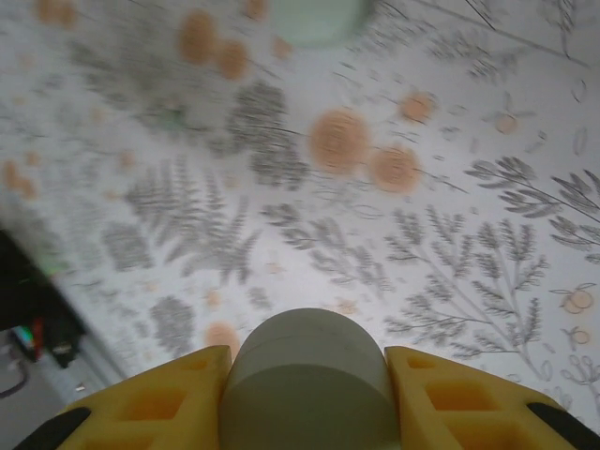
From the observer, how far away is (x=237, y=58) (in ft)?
0.883

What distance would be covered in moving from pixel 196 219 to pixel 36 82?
0.268 metres

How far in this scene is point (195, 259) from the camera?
314 mm

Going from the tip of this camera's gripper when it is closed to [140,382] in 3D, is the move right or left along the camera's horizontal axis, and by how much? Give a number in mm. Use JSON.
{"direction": "left", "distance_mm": 33}

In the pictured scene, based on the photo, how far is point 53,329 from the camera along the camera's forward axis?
1.383ft

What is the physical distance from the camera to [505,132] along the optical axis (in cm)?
19.4

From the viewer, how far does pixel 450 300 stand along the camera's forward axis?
0.717 feet

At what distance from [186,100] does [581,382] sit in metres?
0.323

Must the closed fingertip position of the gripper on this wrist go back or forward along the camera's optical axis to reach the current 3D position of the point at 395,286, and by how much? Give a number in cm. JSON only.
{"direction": "forward", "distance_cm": 14.0}

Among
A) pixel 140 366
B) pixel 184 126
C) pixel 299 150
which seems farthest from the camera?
pixel 140 366

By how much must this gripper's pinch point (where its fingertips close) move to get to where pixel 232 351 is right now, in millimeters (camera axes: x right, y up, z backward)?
(-60, -70, -212)

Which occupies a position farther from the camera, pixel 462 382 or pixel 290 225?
pixel 290 225

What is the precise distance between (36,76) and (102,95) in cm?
11.8

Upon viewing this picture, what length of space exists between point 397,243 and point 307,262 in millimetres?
67

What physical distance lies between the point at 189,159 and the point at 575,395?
0.301m

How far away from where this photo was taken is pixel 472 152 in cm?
20.3

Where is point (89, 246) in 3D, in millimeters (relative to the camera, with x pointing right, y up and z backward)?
(-227, -23, -386)

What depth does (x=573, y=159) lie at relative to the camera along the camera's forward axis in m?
0.182

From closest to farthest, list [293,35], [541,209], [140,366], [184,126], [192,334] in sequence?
[541,209]
[293,35]
[184,126]
[192,334]
[140,366]

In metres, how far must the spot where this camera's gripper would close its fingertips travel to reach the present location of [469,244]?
0.152

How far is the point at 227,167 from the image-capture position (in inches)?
11.24

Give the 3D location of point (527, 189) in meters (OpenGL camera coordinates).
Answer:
(0.119, 0.019, -0.193)

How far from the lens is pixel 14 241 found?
46.2 centimetres

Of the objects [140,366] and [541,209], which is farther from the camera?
[140,366]

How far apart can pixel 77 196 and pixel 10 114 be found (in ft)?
0.504

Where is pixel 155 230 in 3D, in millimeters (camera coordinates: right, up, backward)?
(-135, -5, -334)

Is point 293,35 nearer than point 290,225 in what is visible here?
Yes
